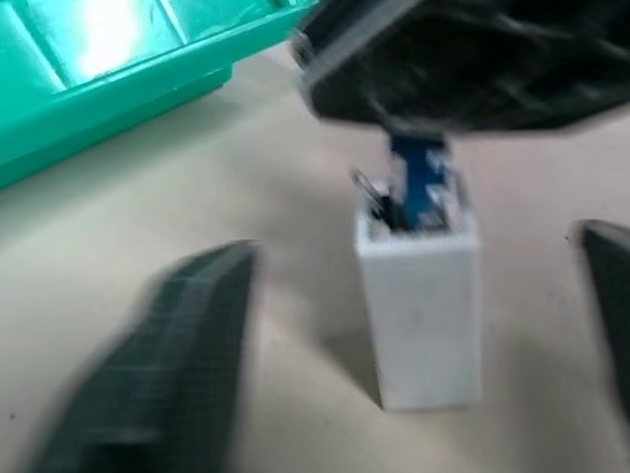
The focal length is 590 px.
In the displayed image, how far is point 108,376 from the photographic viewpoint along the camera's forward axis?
0.220ft

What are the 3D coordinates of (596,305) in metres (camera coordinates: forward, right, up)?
(0.092, 0.046, -0.011)

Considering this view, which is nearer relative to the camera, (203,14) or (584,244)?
(584,244)

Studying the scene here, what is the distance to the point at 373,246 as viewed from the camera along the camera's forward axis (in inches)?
3.18

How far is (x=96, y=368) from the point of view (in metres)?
0.07

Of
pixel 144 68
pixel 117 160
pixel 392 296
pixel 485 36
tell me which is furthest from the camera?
pixel 117 160

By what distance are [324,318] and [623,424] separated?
0.05m

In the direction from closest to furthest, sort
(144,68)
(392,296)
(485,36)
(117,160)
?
(485,36)
(392,296)
(144,68)
(117,160)

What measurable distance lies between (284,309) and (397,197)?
4.0 centimetres

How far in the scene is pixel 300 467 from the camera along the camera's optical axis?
0.09 meters

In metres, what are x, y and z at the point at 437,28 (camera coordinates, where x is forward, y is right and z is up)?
(0.058, 0.012, 0.021)

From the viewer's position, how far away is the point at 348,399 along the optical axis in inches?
3.89

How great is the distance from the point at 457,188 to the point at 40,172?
0.11m

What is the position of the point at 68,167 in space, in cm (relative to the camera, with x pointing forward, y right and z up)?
(15.0, -6.1, 1.7)

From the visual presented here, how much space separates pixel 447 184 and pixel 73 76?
0.239 feet

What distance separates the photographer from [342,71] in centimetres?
6.5

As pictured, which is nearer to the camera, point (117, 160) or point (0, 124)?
point (0, 124)

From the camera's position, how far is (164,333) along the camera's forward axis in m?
0.07

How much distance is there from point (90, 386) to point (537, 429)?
0.216ft

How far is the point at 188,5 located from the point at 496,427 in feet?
0.34

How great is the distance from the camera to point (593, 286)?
0.304 ft

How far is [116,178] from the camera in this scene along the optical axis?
0.15 m

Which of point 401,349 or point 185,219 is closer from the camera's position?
point 401,349
